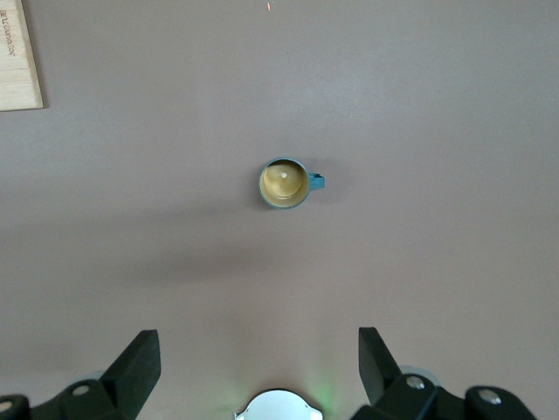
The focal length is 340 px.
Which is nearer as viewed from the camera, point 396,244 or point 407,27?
point 407,27

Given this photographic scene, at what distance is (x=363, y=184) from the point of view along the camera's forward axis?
2.054 ft

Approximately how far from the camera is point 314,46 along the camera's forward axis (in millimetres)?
579

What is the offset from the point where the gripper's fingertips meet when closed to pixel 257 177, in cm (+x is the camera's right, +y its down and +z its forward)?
(-3.4, -12.3, 46.2)

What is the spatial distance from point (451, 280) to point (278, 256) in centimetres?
34.4

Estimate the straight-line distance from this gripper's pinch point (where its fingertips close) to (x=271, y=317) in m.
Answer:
0.540

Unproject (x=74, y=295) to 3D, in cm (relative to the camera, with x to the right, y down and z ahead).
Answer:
(-41.7, 16.9, 67.5)

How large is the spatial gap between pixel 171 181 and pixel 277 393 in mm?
485

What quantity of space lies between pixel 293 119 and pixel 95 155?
36.9 centimetres

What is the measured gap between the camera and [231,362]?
70.3 cm

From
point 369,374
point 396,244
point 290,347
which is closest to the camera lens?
point 369,374

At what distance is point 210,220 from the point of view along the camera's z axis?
2.108 ft

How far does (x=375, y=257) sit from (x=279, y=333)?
0.809ft

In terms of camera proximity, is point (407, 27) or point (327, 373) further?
point (327, 373)

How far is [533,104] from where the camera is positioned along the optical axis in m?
0.594

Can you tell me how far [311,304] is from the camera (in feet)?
2.215

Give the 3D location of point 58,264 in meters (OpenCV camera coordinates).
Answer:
(-0.440, 0.105, 0.662)

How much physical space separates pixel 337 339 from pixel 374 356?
60.9 cm

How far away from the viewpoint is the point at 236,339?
2.270ft

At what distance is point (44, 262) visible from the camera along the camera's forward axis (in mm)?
662

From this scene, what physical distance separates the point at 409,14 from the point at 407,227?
37.3cm

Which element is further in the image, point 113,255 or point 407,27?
point 113,255

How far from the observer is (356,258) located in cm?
65.5

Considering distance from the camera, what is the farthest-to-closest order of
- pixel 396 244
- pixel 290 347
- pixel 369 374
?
pixel 290 347 → pixel 396 244 → pixel 369 374

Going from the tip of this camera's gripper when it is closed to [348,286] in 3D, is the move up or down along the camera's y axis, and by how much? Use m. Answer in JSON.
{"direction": "down", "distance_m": 0.088}

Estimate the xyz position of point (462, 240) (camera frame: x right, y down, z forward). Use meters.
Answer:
(0.347, 0.055, 0.645)

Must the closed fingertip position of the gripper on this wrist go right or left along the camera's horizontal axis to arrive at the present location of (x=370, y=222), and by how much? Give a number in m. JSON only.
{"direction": "right", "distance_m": 0.179}
